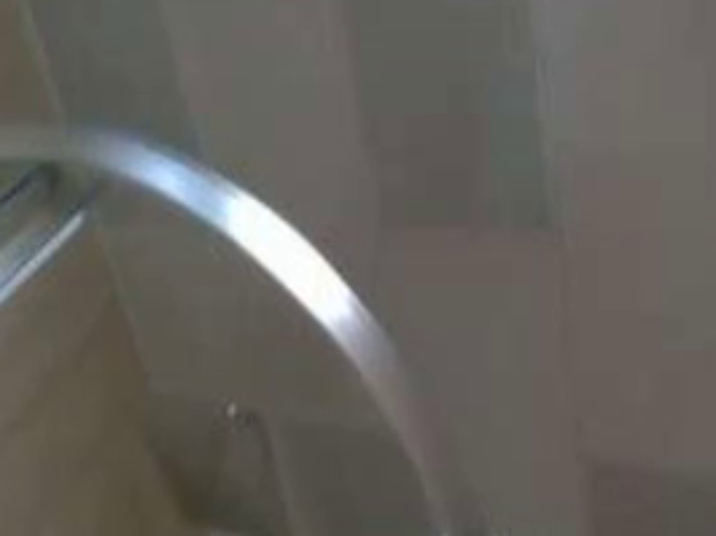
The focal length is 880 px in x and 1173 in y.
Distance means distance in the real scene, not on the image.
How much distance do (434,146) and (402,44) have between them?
0.310 feet

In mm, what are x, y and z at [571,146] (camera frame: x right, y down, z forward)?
(236, -100, 954)

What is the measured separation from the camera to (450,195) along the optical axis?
3.504 feet

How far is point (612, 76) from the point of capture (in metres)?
0.901

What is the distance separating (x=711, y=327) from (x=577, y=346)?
0.518ft

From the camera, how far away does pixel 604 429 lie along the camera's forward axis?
99.4 cm

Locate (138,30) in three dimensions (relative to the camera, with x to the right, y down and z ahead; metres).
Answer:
(-0.277, -0.226, 1.239)

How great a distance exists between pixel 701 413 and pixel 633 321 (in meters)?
0.111

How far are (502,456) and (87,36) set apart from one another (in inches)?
27.57

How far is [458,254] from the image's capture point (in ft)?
3.556

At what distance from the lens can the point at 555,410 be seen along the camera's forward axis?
103.0cm

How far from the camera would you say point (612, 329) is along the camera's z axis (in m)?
0.978

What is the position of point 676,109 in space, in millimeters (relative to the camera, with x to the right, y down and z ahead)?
(325, -123, 872)

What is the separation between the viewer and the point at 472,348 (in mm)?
1092

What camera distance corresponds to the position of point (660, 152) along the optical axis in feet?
2.950

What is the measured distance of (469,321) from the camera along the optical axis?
1.090 metres
